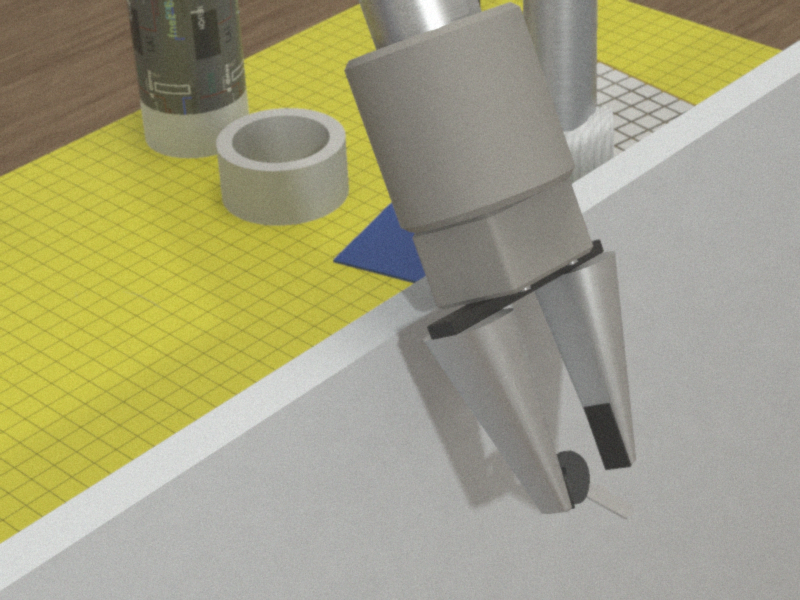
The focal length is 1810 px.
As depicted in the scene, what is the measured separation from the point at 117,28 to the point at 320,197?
226.4 centimetres

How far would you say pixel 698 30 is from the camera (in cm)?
163.5

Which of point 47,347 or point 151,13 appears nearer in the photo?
point 47,347

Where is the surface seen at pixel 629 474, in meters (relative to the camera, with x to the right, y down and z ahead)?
(0.120, 0.092, 0.949)

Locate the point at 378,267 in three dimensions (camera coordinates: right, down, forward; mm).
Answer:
(-16, -24, 1324)

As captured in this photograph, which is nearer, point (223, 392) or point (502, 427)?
point (502, 427)

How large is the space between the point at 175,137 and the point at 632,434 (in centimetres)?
78.5

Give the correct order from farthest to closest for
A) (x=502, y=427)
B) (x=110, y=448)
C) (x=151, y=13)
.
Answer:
(x=151, y=13)
(x=110, y=448)
(x=502, y=427)

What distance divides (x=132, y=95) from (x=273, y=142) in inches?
75.47

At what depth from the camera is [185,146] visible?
1.472 metres

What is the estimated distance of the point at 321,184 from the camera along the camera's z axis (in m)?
1.377

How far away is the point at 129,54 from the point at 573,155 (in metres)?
2.455

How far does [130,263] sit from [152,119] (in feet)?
0.566

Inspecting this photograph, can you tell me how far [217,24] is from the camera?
4.673 ft

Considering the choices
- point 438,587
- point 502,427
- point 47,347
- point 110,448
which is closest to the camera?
point 502,427

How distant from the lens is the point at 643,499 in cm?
97.2

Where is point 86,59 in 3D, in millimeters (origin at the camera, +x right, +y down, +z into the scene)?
(-595, -456, 3436)

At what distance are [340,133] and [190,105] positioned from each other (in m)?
0.134

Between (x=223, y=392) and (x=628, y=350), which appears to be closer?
(x=628, y=350)

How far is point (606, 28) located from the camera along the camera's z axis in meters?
1.646

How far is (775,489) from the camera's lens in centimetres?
109.8

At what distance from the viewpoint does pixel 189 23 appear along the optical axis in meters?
1.412

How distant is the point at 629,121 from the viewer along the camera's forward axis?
1.467 meters
